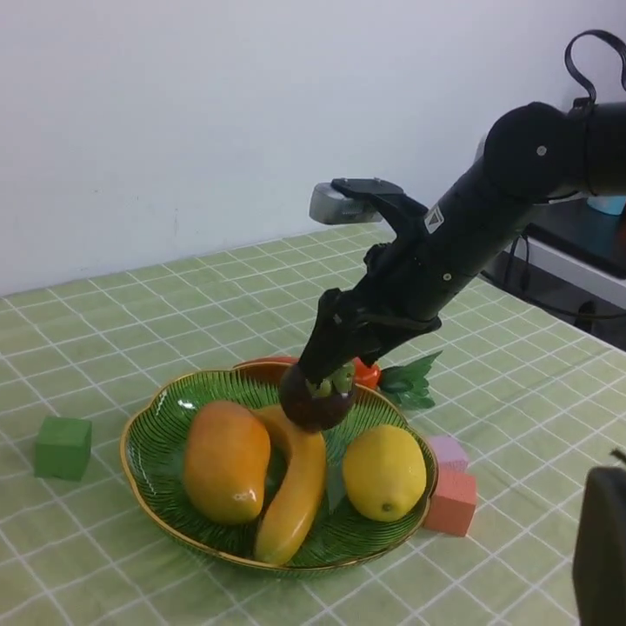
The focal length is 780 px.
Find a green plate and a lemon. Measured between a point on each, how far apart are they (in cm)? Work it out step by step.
Green plate: pixel (350, 540), depth ≈ 58.8 cm
Lemon: pixel (385, 463), depth ≈ 59.0 cm
Gap across the image ≈ 6.2 cm
Depth gap = 59.0 - 58.8 = 0.2 cm
Straight-line distance = √(gap across the image² + depth gap²) = √(6.2² + 0.2²) = 6.2 cm
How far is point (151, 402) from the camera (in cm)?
64.5
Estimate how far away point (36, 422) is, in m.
0.66
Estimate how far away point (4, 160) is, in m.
0.74
